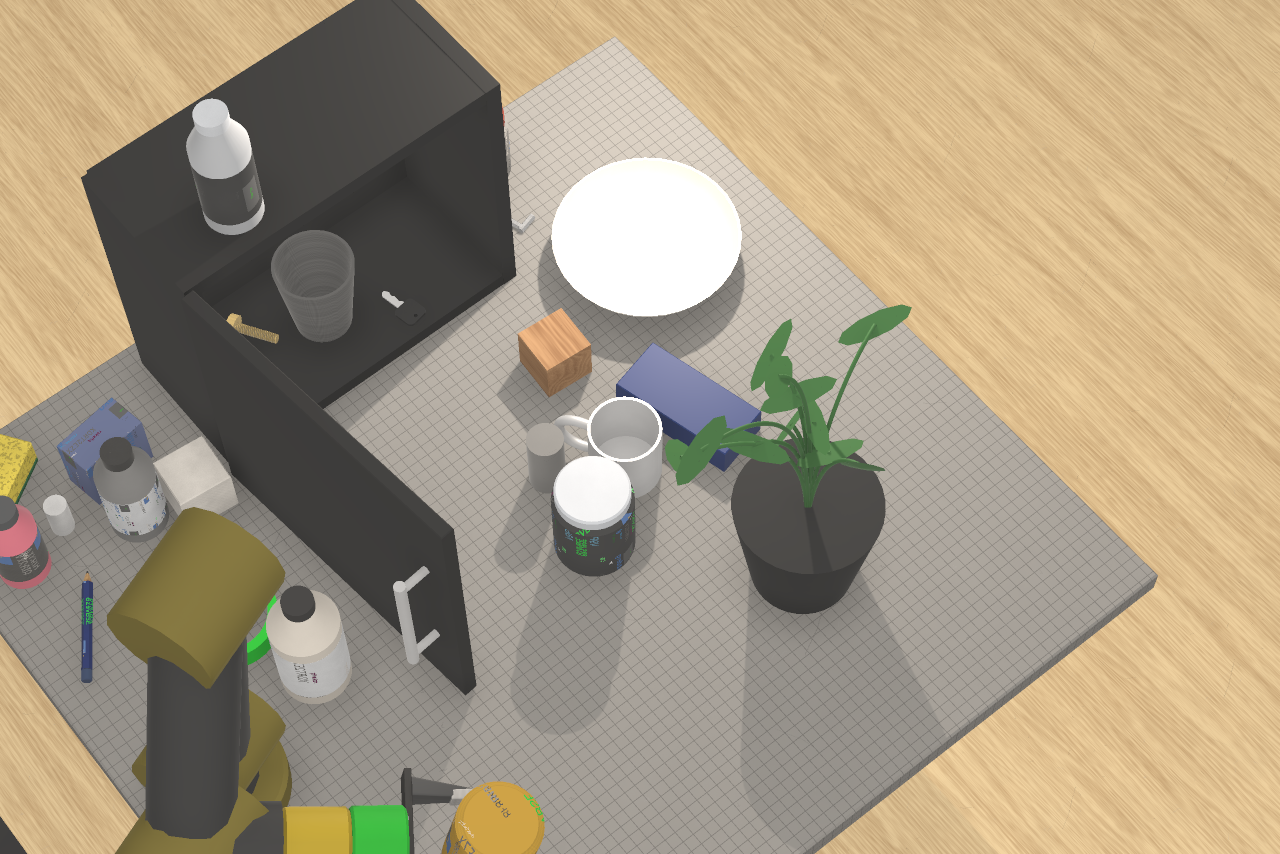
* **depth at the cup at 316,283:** 2.61 meters
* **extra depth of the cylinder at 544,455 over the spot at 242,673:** 0.38 meters
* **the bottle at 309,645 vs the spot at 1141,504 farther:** the spot at 1141,504
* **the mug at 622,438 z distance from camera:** 2.56 meters
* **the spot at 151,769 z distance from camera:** 2.02 meters
